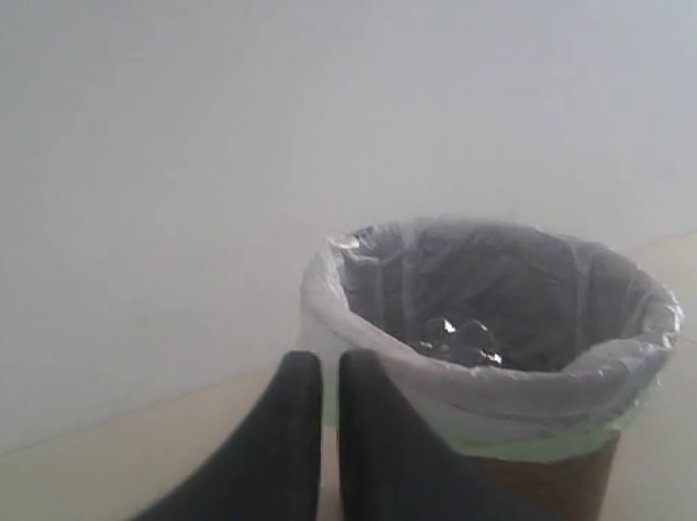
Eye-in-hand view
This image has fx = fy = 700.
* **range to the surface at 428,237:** 614 millimetres
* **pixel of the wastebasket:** 565,476
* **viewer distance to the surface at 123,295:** 708 millimetres
